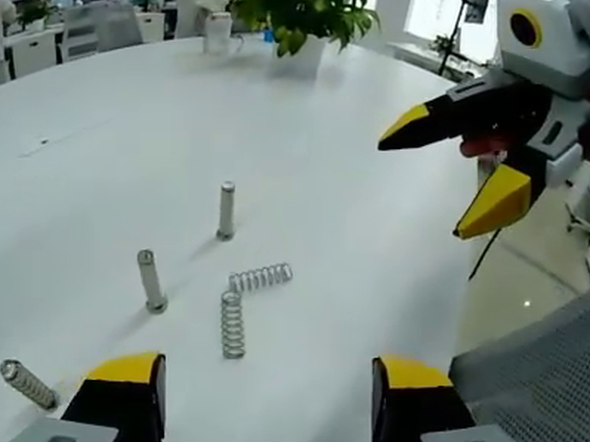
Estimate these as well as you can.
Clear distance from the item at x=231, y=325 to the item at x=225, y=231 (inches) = 2.5
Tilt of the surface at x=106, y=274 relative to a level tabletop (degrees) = 0
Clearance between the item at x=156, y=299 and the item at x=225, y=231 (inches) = 3.4
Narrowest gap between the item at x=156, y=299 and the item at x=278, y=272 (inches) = 2.1
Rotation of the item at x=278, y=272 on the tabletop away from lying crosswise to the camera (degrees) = 25
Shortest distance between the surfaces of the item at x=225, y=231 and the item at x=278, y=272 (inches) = 1.8
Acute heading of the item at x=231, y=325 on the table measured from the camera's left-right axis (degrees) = 80
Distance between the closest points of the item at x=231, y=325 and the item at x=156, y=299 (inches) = 1.7
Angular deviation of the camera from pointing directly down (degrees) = 50
